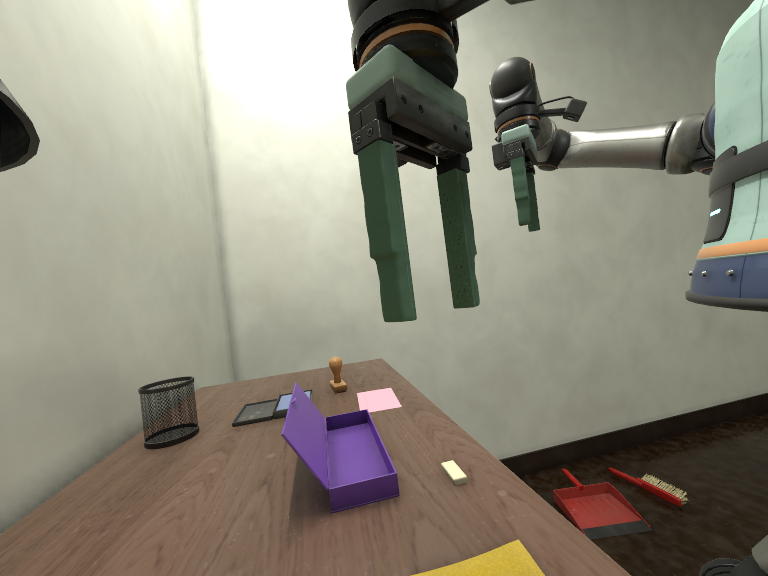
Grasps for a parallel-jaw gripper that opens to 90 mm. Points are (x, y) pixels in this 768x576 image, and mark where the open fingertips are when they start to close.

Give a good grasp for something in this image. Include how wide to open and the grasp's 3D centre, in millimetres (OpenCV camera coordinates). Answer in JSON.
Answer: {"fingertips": [[437, 479], [469, 471]], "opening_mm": 38, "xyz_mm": [77, 206, 348]}

